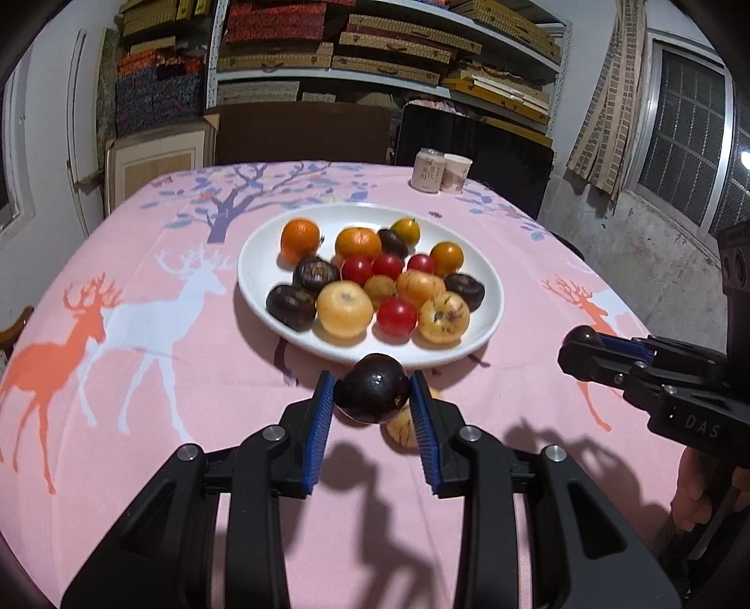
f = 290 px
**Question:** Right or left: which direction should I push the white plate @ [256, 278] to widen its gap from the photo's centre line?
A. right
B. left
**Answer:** B.

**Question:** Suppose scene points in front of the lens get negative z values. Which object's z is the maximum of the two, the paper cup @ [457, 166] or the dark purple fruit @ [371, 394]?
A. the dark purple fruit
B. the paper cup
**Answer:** A.

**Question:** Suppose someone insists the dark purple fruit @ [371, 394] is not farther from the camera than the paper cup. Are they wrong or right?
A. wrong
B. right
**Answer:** B.

